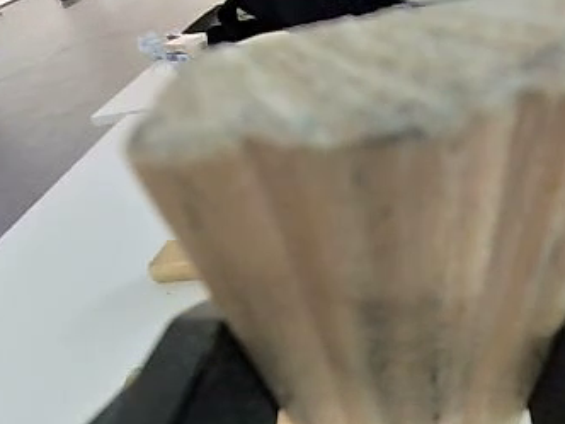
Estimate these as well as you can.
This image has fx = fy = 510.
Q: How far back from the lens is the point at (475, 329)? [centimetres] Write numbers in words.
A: six centimetres
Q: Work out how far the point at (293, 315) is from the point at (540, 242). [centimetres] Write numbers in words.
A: three centimetres
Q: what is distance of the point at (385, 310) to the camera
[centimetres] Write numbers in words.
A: six centimetres
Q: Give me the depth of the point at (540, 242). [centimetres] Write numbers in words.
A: six centimetres
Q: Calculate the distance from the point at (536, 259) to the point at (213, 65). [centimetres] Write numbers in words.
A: four centimetres
